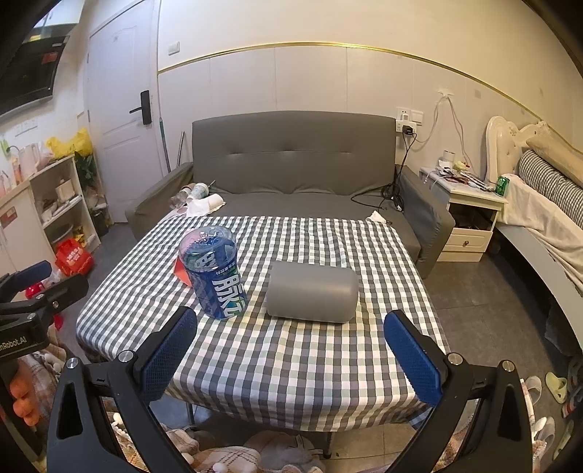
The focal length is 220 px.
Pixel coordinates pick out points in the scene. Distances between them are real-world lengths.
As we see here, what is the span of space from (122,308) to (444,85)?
5.535ft

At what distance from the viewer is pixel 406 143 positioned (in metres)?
1.059

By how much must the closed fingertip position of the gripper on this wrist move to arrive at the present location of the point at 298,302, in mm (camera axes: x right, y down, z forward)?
(7, 29, 117)

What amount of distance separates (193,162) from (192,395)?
1.289 m

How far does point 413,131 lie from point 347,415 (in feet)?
4.217

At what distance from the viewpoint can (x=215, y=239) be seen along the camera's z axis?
0.812ft

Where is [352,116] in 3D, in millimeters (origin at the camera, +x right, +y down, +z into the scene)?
(317, -666, 1006)

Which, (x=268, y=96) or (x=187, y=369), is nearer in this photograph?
(x=187, y=369)

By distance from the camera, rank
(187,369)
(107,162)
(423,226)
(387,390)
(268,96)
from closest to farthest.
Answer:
(387,390) < (187,369) < (423,226) < (268,96) < (107,162)

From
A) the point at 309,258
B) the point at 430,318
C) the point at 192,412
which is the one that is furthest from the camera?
the point at 192,412

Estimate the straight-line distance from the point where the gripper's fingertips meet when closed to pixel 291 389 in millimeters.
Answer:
133

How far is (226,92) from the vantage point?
105.6cm

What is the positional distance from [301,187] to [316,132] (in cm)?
31.0

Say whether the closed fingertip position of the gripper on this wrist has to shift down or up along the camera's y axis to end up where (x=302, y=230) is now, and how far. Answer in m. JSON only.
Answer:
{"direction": "up", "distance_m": 0.065}

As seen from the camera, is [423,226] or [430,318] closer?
[430,318]

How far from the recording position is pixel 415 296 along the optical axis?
298 mm

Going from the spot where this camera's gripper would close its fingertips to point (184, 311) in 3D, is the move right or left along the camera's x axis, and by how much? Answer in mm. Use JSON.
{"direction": "left", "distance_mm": 52}

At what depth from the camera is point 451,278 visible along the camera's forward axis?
1.009 metres

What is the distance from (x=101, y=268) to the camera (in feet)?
3.818

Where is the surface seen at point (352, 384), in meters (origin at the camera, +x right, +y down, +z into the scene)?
(0.065, 0.149, 0.200)

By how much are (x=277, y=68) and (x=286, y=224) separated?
3.439 feet

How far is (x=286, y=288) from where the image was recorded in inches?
9.69

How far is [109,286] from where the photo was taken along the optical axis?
12.40 inches

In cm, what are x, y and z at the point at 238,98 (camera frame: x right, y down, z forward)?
(-30.3, -84.1, 107.5)

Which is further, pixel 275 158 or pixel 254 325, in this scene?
pixel 275 158

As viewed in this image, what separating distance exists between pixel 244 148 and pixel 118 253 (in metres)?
1.196

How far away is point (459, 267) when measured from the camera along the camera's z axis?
3.524 ft
